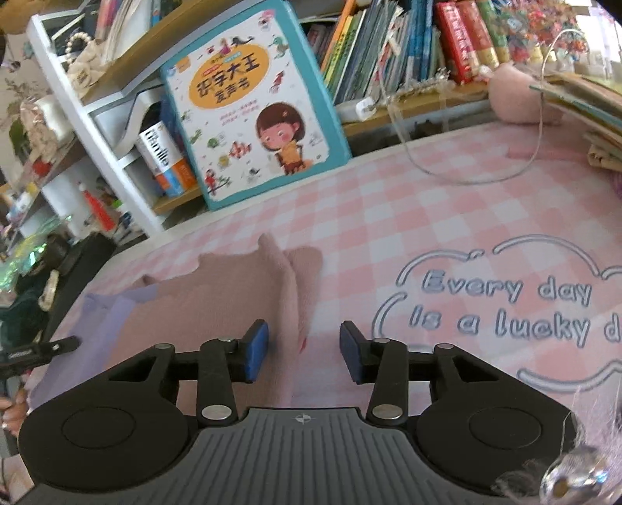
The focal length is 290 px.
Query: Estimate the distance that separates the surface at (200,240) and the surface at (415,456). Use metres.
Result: 0.394 m.
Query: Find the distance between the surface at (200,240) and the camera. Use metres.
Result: 0.394 m.
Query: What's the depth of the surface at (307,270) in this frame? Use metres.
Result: 0.218 m.
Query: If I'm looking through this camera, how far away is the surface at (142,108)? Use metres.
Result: 0.417 m.
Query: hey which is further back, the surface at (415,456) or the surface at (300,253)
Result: The surface at (300,253).
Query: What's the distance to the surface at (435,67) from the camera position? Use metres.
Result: 0.342 m.
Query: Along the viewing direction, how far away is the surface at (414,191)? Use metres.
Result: 0.254 m.
